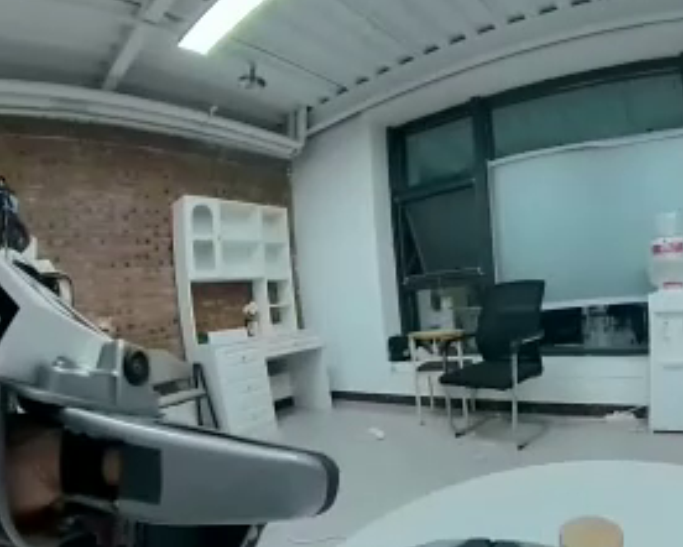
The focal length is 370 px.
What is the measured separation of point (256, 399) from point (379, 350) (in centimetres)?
110.6

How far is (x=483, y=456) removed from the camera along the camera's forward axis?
1760mm

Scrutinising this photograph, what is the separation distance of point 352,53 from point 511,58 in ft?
3.999

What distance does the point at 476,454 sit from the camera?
1.804 meters

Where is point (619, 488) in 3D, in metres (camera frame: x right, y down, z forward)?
(0.286, 0.231, 0.279)

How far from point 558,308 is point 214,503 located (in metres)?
2.877

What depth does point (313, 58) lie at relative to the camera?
306.4 centimetres

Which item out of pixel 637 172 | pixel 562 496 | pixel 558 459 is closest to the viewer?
pixel 562 496

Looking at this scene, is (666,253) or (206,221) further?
(206,221)

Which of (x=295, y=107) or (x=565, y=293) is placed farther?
(x=295, y=107)

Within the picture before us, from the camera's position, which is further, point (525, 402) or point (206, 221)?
point (206, 221)

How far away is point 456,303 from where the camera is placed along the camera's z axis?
312.1cm

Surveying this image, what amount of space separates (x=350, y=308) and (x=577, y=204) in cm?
216.8

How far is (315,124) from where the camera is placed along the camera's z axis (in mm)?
3865

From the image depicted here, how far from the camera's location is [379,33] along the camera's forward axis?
2.729 m

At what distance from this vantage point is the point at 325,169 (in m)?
3.861

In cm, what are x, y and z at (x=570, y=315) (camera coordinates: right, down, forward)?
(166.8, 26.4, 242.1)

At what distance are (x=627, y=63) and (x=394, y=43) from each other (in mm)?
1746

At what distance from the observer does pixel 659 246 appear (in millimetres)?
1568

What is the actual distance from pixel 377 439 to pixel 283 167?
2.993m

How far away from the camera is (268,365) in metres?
3.658

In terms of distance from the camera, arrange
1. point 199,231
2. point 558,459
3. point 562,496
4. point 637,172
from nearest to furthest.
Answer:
point 562,496 → point 558,459 → point 637,172 → point 199,231

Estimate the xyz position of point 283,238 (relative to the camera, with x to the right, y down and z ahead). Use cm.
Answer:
(-55.1, -32.8, 382.6)
